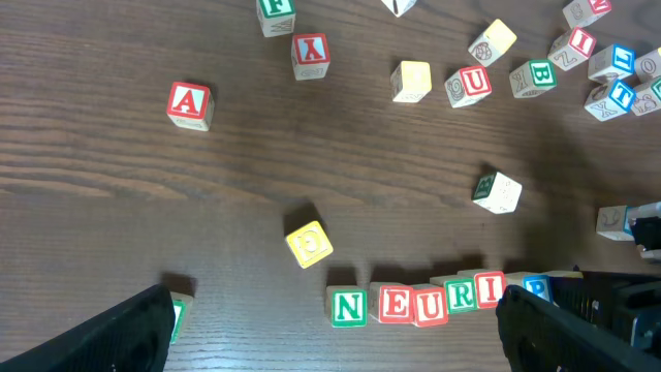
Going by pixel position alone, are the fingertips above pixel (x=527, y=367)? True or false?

True.

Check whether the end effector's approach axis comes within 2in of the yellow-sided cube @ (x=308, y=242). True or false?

false

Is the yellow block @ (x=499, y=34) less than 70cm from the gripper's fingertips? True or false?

true

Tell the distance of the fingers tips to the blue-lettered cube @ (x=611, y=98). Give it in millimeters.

roughly 430mm

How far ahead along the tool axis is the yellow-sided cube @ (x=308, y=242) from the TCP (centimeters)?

Roughly 15.9cm ahead of the tips.

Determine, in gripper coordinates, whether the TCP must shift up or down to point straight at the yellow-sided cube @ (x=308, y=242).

You'd move down.

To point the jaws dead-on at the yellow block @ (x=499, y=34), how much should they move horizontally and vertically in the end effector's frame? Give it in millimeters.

You'd move 174mm to the right and 62mm up.

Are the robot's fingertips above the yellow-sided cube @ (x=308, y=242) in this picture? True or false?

False.

